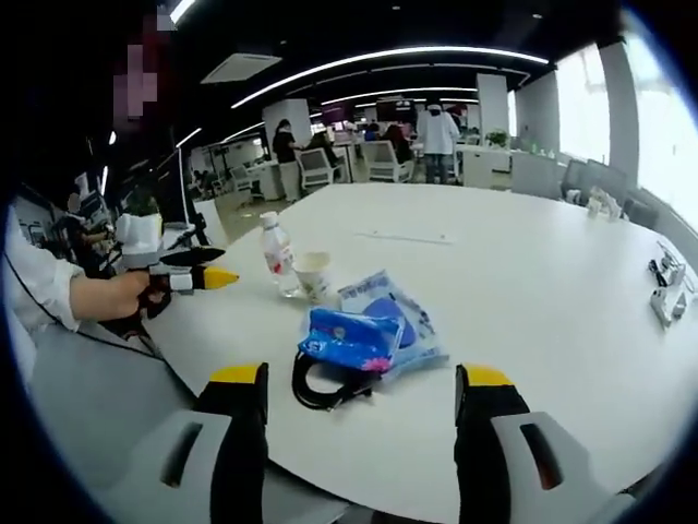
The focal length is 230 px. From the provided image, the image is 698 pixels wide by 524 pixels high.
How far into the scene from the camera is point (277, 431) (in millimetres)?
229

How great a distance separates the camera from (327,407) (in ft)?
0.839

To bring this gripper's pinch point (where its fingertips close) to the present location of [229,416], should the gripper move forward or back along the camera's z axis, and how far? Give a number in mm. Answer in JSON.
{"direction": "back", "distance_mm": 74}

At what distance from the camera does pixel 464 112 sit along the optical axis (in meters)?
4.273

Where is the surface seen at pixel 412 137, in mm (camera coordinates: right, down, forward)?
(792, -1908, 2961)

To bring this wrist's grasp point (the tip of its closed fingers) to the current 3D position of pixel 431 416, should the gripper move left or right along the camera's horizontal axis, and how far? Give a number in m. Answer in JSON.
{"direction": "right", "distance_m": 0.077}

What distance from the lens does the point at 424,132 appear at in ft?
7.770

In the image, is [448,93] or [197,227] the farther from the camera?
[448,93]

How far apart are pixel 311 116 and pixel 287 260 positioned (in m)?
6.261

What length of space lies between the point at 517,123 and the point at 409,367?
20.338ft

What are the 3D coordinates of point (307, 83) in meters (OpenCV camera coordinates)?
(-1.288, -4.505, 4.256)

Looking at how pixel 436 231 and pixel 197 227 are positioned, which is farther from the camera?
pixel 197 227

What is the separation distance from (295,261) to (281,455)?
333 mm

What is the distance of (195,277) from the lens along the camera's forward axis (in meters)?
0.252

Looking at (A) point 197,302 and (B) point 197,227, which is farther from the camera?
(B) point 197,227

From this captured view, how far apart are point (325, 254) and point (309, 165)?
2.871 m

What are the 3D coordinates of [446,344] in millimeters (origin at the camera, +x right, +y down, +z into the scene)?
(133, 120, 320)

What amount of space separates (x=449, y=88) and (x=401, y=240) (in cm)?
583.5

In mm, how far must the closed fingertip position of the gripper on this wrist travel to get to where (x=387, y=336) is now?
176

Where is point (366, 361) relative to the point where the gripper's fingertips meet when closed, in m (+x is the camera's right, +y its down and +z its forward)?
(-0.001, 0.068, 0.151)

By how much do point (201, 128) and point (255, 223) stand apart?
12.638 ft

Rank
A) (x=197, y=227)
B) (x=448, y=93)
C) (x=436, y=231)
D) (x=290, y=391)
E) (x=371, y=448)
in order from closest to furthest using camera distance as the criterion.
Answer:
1. (x=371, y=448)
2. (x=290, y=391)
3. (x=436, y=231)
4. (x=197, y=227)
5. (x=448, y=93)

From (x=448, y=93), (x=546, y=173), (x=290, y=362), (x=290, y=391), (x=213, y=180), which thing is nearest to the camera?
(x=290, y=391)

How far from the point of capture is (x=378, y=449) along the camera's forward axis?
0.204 m

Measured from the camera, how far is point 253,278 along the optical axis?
0.545m

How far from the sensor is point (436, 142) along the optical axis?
92.47 inches

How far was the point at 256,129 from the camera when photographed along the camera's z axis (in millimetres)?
4850
